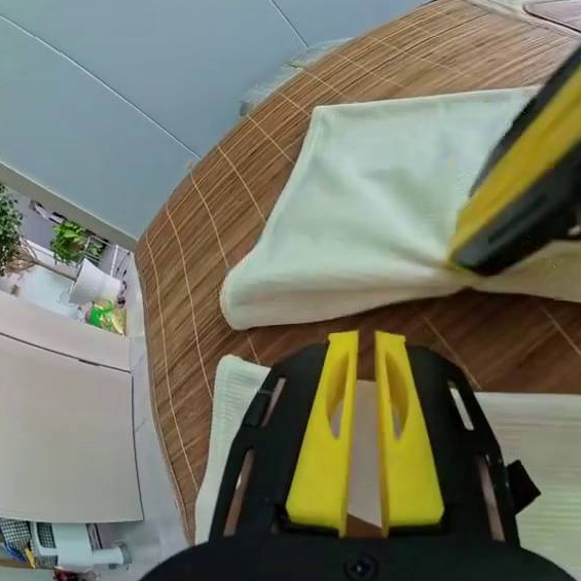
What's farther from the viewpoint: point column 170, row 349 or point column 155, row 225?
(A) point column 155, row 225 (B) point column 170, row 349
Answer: A
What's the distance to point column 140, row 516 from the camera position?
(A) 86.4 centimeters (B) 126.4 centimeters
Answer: B
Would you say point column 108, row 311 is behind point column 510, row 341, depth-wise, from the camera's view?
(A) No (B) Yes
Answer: B
